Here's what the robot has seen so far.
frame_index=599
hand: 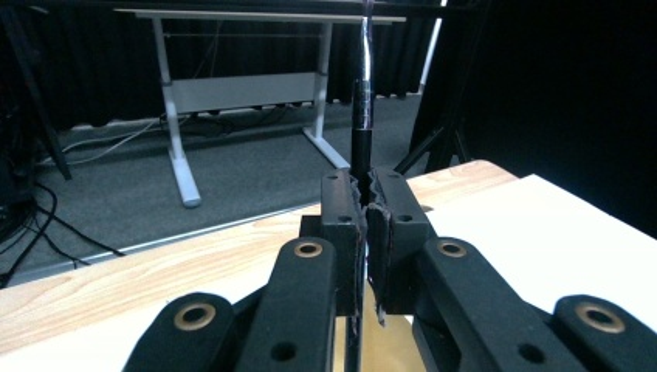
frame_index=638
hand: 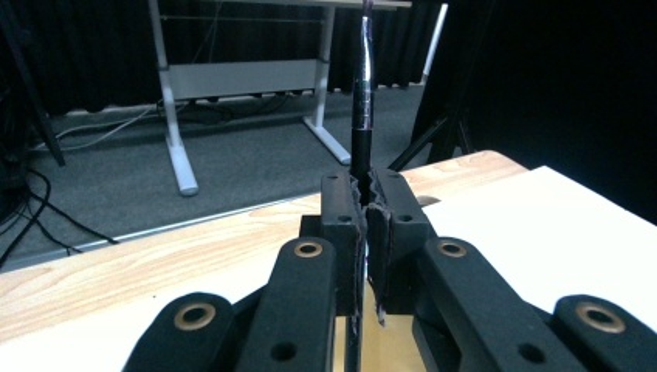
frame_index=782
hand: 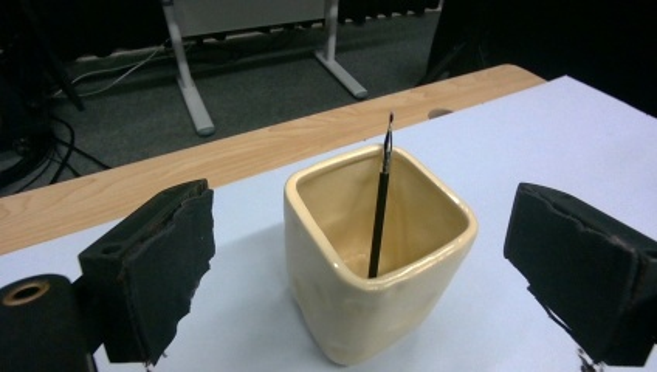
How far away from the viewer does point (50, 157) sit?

~124.7 cm

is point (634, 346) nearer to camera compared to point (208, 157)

yes

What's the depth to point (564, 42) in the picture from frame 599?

~96.8 cm

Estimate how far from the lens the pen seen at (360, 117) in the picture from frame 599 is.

~10.6 cm

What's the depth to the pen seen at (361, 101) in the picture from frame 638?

~10.6 cm

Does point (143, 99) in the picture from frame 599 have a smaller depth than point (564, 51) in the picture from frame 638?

no

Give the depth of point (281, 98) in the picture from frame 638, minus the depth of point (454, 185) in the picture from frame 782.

185.7 cm

